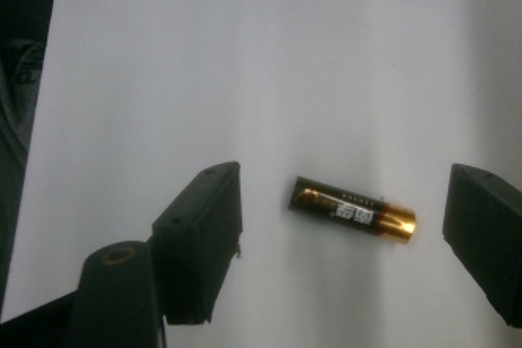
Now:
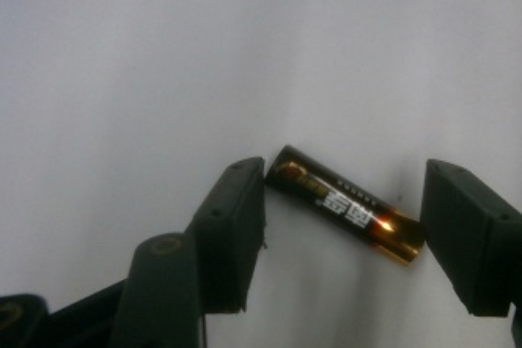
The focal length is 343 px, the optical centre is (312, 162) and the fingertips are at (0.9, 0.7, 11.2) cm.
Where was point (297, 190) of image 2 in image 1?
[315, 209]
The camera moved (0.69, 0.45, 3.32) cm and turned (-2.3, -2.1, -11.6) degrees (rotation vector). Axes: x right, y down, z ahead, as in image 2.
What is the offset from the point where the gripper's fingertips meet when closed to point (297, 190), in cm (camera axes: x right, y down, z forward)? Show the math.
Match in image 1: (315, 209)
Lens distortion: small
Corrected for the turn = (315, 209) rotated by (2.3, 2.1, 11.6) degrees = (319, 196)
Disparity in x = 319 − 297 = 22 px
Pixels from centre = 319 − 312 = 7 px
Depth = (focal length × move right − pixels from centre × move ahead) ÷ disparity = (343 × 0.69 − 7 × 3.32) ÷ 22 = (236.67 − 23.24) ÷ 22 = 213.43 ÷ 22 = 9.7 cm
Right of the camera = (x − centre x) × depth ÷ focal length = (297 − 312) × 9.7 ÷ 343 = -0.4 cm
Down from the camera = (y − centre y) × depth ÷ focal length = (190 − 162) × 9.7 ÷ 343 = 0.8 cm
From the fingertips = (right, down, depth) − fingertips = (-0.4, 0.8, 9.7) − (0.9, 0.7, 11.2) = (-1.3, 0.1, -1.5) cm
Would closing now pinch that exact spot? yes
